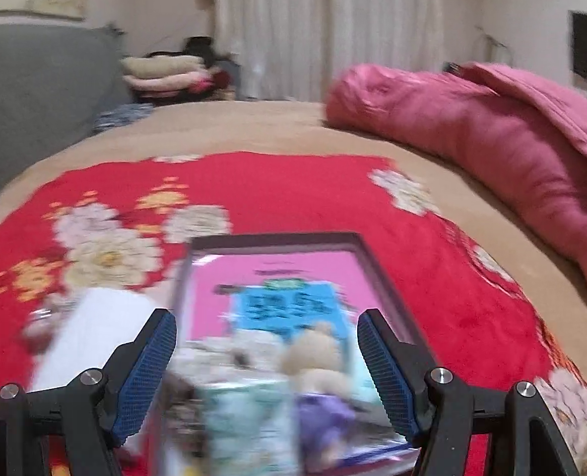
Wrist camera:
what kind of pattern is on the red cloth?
it has a floral pattern with big pale and golden flowers.

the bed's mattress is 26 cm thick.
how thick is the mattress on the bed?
the mattress is 26 cm thick.

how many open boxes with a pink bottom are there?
just one

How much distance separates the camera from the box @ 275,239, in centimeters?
40.6

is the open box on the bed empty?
no, it has several things inside it.

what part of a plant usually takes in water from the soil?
the roots

